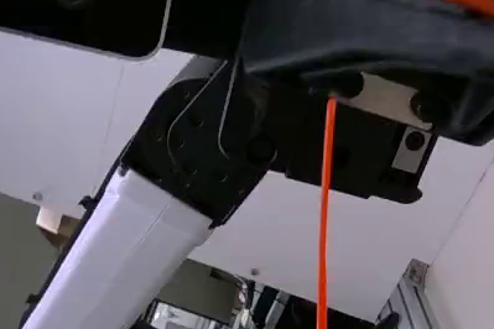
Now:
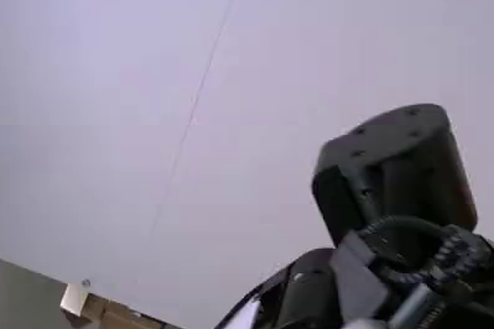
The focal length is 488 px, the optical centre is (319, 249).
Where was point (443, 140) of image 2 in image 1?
moved
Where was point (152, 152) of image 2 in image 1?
hidden
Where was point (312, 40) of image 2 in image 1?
out of view
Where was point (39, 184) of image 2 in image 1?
out of view
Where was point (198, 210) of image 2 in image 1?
hidden
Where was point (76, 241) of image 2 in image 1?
[19, 150]
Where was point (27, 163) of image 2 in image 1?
out of view
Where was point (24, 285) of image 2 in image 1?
out of view
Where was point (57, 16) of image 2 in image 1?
out of view
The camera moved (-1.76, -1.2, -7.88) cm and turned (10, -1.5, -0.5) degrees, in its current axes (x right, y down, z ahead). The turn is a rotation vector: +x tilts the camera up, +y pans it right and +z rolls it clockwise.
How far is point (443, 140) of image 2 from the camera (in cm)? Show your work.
Match in image 1: it moved, so can't triangulate
Depth by eye ≈ 21.4 cm
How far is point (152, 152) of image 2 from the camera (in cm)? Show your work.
Match in image 1: hidden, so can't triangulate
Depth by eye ≈ 83.4 cm
